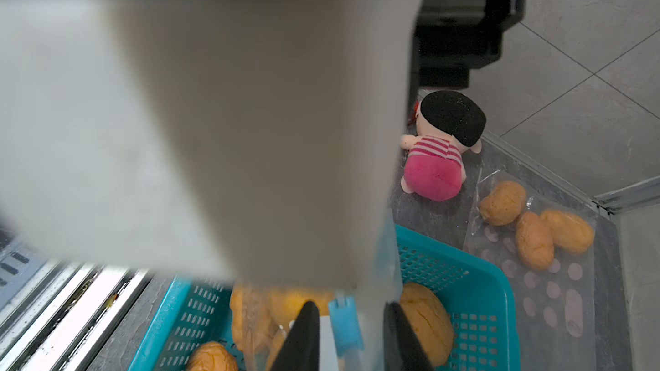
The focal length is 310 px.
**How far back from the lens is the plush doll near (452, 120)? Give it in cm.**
50.1 cm

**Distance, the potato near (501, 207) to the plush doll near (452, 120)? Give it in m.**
0.153 m

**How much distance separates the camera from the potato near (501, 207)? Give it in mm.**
495 mm

